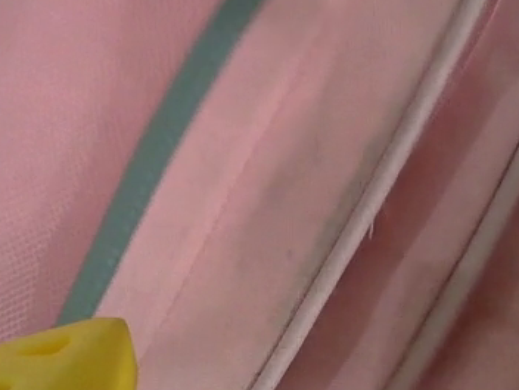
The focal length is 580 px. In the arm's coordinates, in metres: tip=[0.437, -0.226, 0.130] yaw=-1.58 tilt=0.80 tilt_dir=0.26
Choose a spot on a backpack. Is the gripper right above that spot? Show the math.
Backpack: at (304, 161)
Going straight down, the gripper lands at: (389, 343)
Gap right in the picture ≈ -0.018 m
Gap up in the picture ≈ 0.043 m
Picture right, in the arm's axes = (cos(yaw), sin(yaw)) = (cos(-1.58), sin(-1.58)) = (-0.009, -1.000)
Picture up, in the arm's axes = (-sin(yaw), cos(yaw)) = (1.000, -0.009)
Move = gap right × picture right + gap up × picture up = -0.018 × (-0.009, -1.000) + 0.043 × (1.000, -0.009) = (0.043, 0.018) m
Target = tip + move = (0.437, -0.226) + (0.043, 0.018) = (0.480, -0.208) m
Distance to move = √(0.043² + 0.018²) = 0.047 m
Lined up (within 0.02 m)? 0.047 ≥ 0.02, so no
